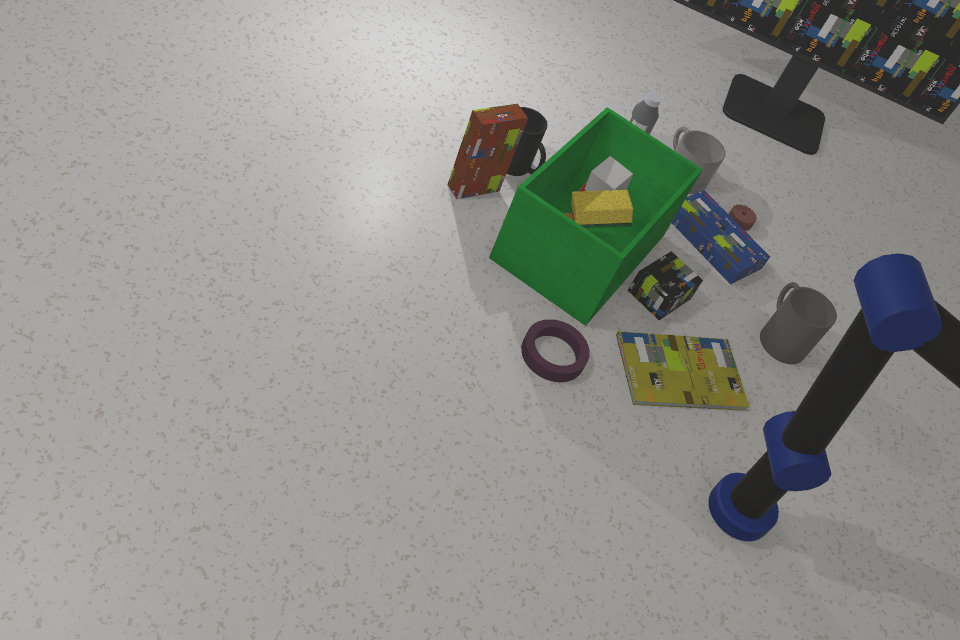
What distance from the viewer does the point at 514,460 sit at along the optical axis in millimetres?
1506

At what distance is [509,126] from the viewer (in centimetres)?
171.7

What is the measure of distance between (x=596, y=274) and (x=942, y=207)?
0.989 meters

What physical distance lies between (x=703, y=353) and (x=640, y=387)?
0.153 m

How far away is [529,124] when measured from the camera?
1880 millimetres

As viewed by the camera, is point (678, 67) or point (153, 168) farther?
point (678, 67)

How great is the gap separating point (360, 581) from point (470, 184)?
750mm

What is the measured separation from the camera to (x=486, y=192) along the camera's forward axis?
1.837 metres

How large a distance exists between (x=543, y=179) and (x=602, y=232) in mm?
210

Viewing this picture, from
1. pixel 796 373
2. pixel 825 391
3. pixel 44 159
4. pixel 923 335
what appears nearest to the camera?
pixel 923 335

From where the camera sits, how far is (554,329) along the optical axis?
1.660m

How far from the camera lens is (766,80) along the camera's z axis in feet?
7.597

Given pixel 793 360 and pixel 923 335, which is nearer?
pixel 923 335

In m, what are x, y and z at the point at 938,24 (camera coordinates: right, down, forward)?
(0.878, -0.566, 1.982)

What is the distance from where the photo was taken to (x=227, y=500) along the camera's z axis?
4.422 feet

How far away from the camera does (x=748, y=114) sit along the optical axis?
7.204ft

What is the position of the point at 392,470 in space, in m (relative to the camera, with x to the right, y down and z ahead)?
(-0.122, 0.210, 1.441)
